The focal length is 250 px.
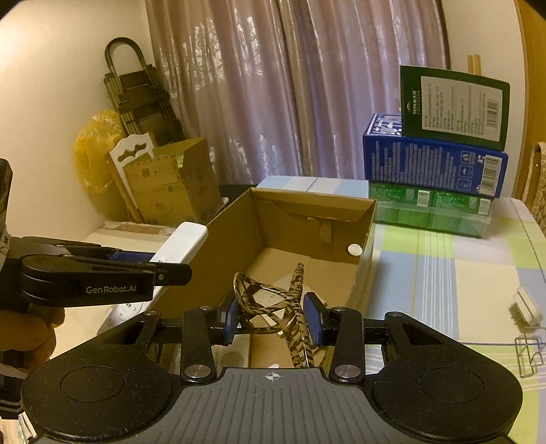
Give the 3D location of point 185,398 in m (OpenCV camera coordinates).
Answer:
(-0.019, 0.037, 0.047)

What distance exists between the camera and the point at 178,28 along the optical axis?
1.250 metres

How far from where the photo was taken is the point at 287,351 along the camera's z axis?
1.027ft

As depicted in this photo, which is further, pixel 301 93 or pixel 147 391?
pixel 301 93

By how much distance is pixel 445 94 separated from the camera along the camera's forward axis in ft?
0.957

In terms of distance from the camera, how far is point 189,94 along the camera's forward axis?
1576 mm

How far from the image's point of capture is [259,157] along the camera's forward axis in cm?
168.9

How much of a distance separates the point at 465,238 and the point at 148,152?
1.548 meters

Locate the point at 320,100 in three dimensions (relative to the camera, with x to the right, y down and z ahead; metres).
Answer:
(0.276, -0.758, 1.277)

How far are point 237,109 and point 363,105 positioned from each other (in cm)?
79.7

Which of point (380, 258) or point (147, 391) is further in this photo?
point (380, 258)

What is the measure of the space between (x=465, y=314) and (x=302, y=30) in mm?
1426

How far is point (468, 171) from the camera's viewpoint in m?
0.341

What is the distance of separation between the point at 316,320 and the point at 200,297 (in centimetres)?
29.1

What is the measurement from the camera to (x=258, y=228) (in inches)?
18.43

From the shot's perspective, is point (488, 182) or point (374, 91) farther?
point (374, 91)

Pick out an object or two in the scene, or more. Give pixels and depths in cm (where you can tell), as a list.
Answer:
- remote (180, 244)
- checked tablecloth (443, 273): 36.0 cm

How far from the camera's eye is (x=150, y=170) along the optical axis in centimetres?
110.2
